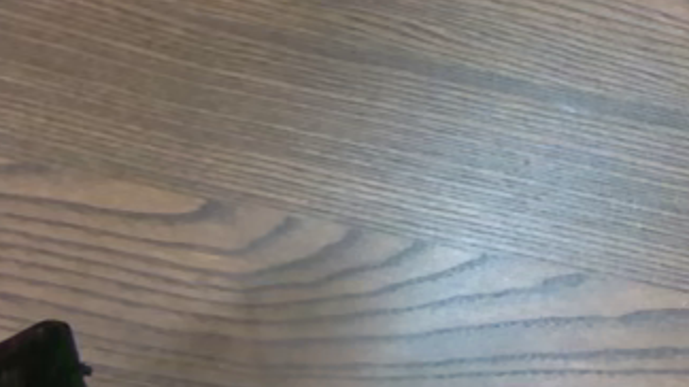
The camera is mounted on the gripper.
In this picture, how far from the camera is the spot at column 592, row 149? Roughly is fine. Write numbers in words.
Thirty-four centimetres.
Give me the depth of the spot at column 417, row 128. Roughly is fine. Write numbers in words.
Thirty-four centimetres.
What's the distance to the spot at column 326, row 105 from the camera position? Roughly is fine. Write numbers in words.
Thirty-five centimetres.
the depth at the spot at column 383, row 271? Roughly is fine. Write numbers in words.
Thirty-three centimetres.
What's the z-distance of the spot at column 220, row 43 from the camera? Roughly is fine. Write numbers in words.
Thirty-five centimetres.
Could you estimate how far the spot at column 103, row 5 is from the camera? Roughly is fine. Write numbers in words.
Thirty-six centimetres.
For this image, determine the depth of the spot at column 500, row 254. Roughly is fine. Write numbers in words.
Thirty-three centimetres.
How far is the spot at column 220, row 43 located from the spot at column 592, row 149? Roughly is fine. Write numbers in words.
Twenty centimetres.
